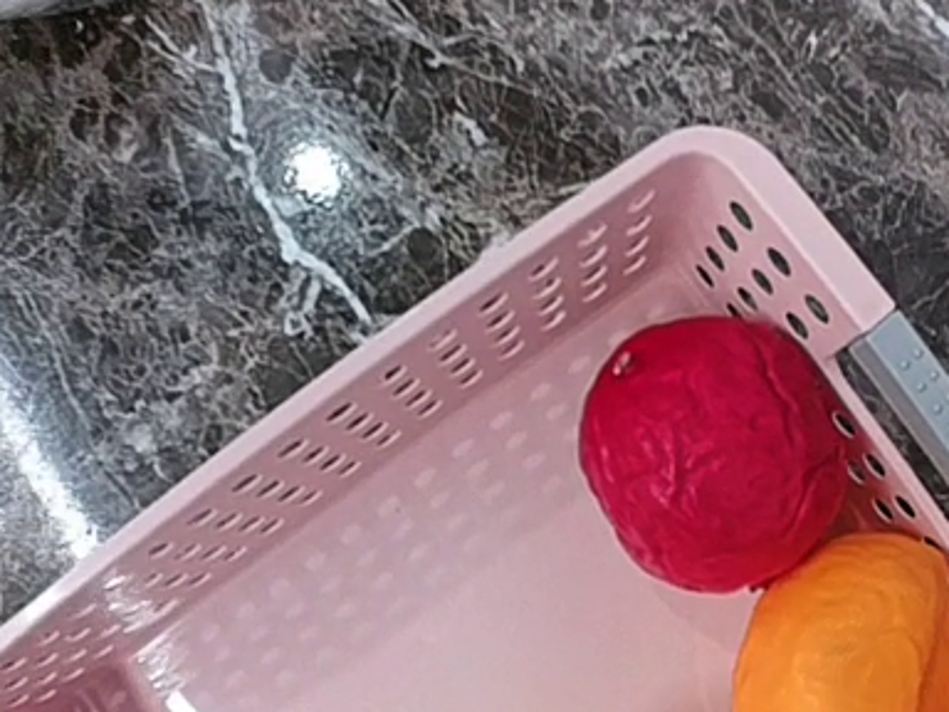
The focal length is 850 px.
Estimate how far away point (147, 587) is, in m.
0.21
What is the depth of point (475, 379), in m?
0.25
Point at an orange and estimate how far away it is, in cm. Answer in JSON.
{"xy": [848, 666], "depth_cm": 18.7}
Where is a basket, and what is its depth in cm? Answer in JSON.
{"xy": [391, 587], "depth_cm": 25.5}
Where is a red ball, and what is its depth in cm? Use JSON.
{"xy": [715, 451], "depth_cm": 19.3}
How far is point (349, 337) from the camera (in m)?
0.27
